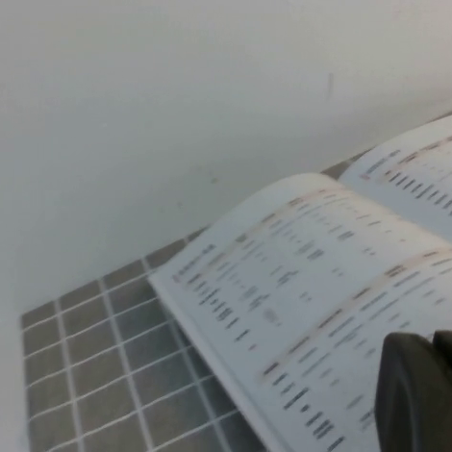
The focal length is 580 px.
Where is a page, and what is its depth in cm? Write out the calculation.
Position in the image: (289, 292)
Edge pixels: (227, 388), (433, 235)
Span in the image = √((433 − 227)² + (388 − 235)²) = 257 px
Actual span ≈ 19.6 cm
Distance from the camera = focal length × actual span / span in the image = 580 × 19.6 / 257 = 44.2 cm
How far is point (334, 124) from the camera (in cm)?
61.2
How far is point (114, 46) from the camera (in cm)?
49.3
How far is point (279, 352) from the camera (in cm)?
40.9
